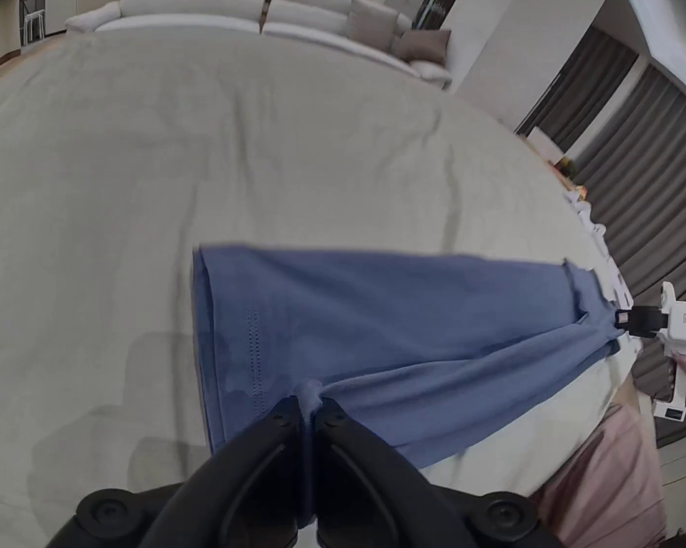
- Looking at this photo, what's the depth of the spot at pixel x=267, y=141, in cm? Digits only.
= 25.9
- Order the spot at pixel x=497, y=219 and the spot at pixel x=464, y=79 by distance to the camera: which is closest?
= spot at pixel x=497, y=219
- How much is the distance from the spot at pixel x=497, y=219 to the spot at pixel x=308, y=97, in cm? Digits only.
= 33.8
- Distance, the spot at pixel x=267, y=141 to the spot at pixel x=464, y=79, in cm? Digits only.
= 203.8
- As seen in the photo, which lies farther from the camera: the spot at pixel x=306, y=39 or the spot at pixel x=301, y=95?
= spot at pixel x=306, y=39
- Check which of the spot at pixel x=176, y=86 and the spot at pixel x=308, y=97 is farther from the camera.
= spot at pixel x=308, y=97
- Length of the straight line joining the spot at pixel x=176, y=86 and the spot at pixel x=306, y=39, in cm? Digits only.
= 157.9
